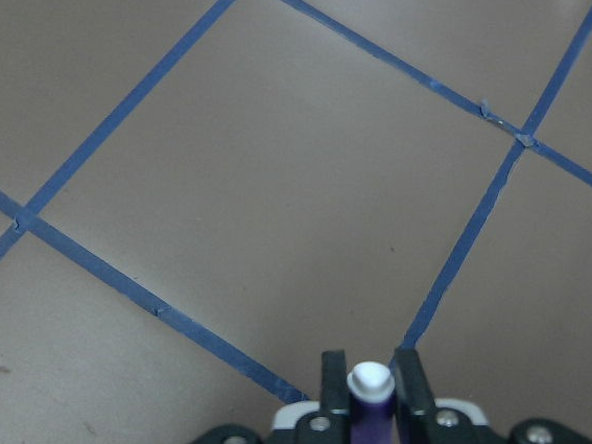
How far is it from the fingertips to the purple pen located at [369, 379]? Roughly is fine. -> 2 cm
